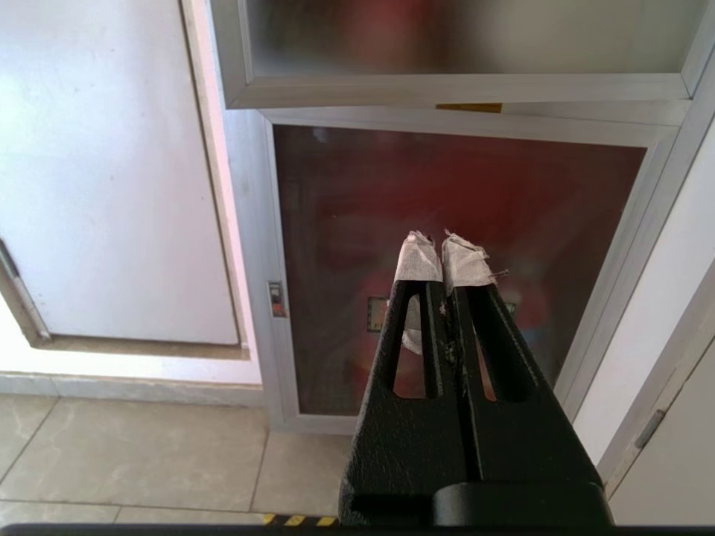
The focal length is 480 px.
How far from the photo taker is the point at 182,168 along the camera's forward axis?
102.7cm

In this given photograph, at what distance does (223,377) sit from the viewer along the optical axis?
1372 mm

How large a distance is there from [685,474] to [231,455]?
1046 millimetres

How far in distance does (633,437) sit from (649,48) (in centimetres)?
68.0

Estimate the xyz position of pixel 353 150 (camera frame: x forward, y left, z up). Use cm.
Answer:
(72.8, 0.5, 17.6)

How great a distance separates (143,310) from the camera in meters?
1.284

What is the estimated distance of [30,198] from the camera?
3.622ft

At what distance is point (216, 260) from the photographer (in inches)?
45.84

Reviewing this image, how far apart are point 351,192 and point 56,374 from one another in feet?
3.723

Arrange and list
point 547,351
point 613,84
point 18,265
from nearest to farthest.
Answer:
point 613,84 → point 547,351 → point 18,265

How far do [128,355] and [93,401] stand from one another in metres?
0.226

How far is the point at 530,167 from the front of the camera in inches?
28.24

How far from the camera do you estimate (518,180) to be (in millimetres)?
733

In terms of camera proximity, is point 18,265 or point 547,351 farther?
point 18,265

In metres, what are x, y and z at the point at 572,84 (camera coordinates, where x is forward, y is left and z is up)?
(0.590, -0.274, 0.234)

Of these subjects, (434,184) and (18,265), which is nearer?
(434,184)

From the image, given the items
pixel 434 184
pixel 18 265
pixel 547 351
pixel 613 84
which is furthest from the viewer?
pixel 18 265

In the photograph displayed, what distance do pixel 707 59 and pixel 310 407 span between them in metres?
0.973

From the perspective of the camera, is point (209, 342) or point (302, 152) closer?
point (302, 152)

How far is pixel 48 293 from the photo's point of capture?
1274mm

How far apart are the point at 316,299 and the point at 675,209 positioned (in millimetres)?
631

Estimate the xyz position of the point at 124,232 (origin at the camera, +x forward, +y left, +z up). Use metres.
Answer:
(1.138, 0.526, 0.080)

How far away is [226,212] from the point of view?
108.0 cm
